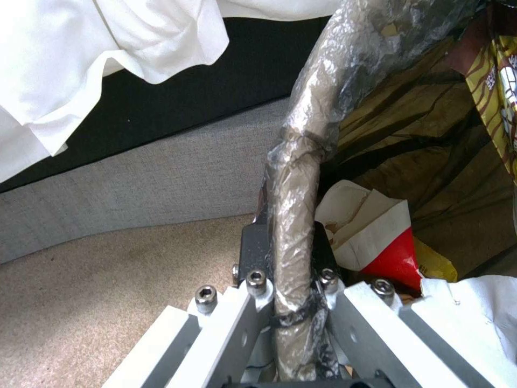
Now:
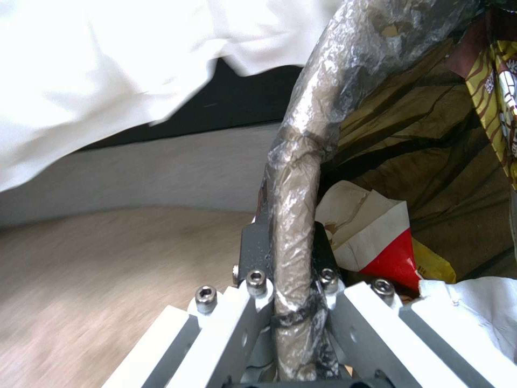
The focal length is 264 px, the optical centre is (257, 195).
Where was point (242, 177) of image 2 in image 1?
[182, 187]
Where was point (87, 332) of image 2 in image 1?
out of view
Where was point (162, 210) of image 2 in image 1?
[105, 237]
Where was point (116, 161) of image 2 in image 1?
[43, 196]
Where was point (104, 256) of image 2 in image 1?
[42, 302]
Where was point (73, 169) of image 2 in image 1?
out of view
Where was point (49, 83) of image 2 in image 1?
out of view
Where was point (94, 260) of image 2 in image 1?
[30, 308]
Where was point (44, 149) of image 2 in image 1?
out of view
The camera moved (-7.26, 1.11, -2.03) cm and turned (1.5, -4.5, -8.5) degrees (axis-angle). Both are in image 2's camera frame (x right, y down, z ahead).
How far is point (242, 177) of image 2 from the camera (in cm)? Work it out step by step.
Same point in image 1: (182, 187)
Lens distortion: small
With the camera's turn undone = (182, 187) rotated by (-1.5, 4.5, 8.5) degrees = (205, 185)
Disparity in x = 205 - 242 = -37 px
Pixels from centre = 205 - 257 = -52 px
Depth = (focal length * move right - pixels from centre * move ahead) / disparity = (264 * (-7.26) - (-52) * (-2.03)) / (-37) = (-1916.64 - 105.56) / (-37) = -2022.2 / (-37) = 54.7 cm
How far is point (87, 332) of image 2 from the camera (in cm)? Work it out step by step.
Same point in image 1: out of view, so can't triangulate
Estimated depth ≈ 46.8 cm
